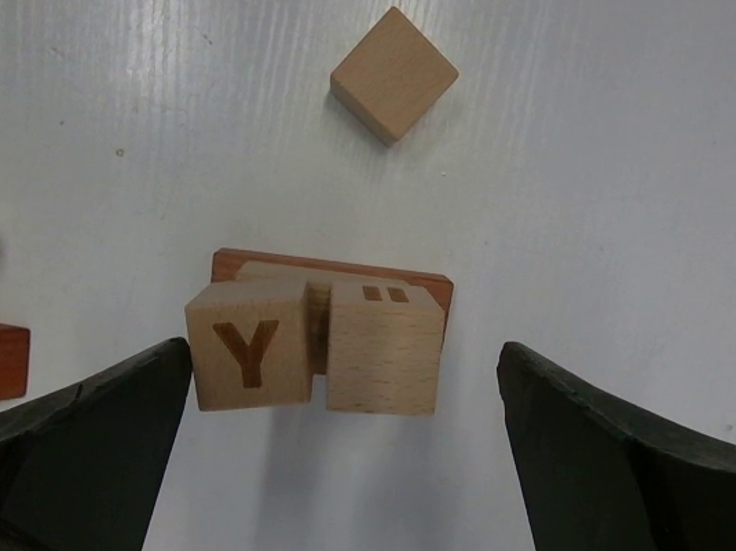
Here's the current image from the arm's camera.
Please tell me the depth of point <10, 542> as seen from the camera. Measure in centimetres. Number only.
7
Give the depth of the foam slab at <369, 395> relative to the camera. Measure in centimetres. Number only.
no foam slab in view
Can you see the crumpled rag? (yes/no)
no
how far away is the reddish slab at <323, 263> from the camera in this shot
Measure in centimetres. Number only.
21
